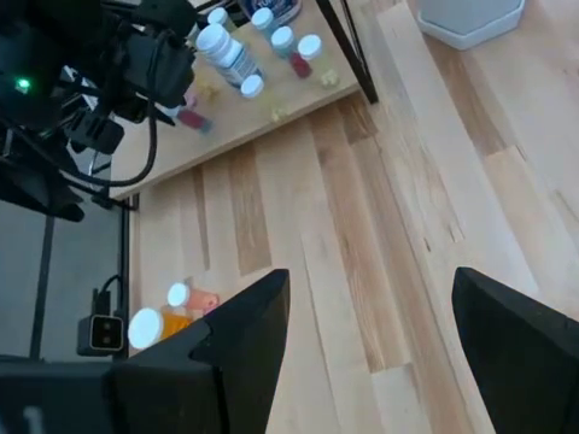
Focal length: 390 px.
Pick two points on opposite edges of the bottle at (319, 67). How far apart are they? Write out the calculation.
Actual span ≈ 6.6 cm
Opposite edges: (305, 36), (329, 87)
Apparent span = √((329 - 305)² + (87 - 36)²) = 56 px
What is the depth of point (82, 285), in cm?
179.7
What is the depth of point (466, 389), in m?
0.346
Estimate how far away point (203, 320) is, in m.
0.074
